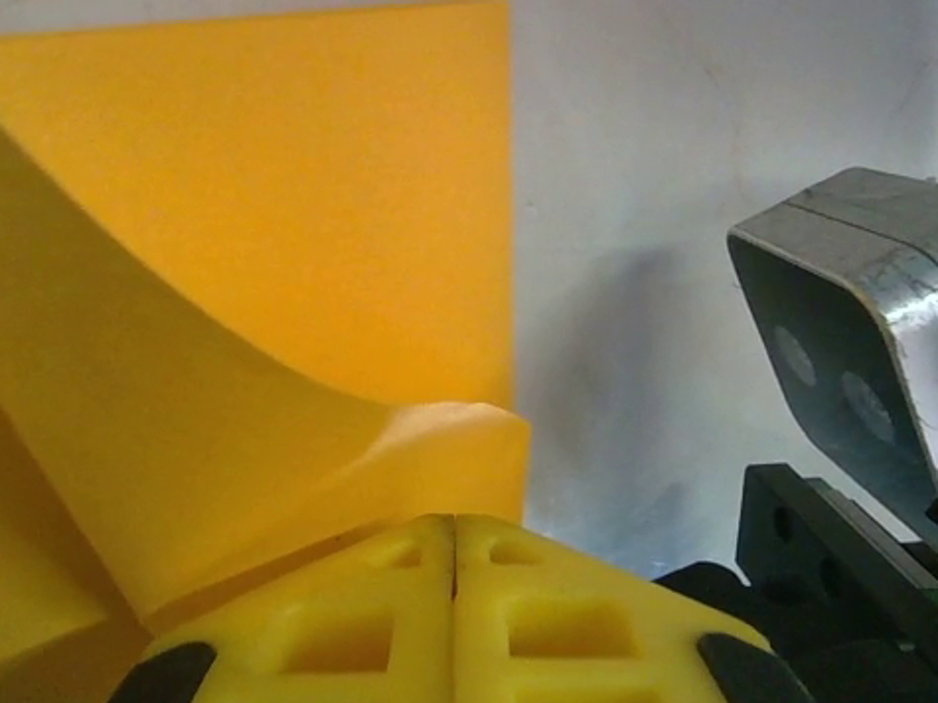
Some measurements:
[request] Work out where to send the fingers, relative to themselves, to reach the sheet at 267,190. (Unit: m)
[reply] 0.021 to the left, then 0.043 up, then 0.010 forward
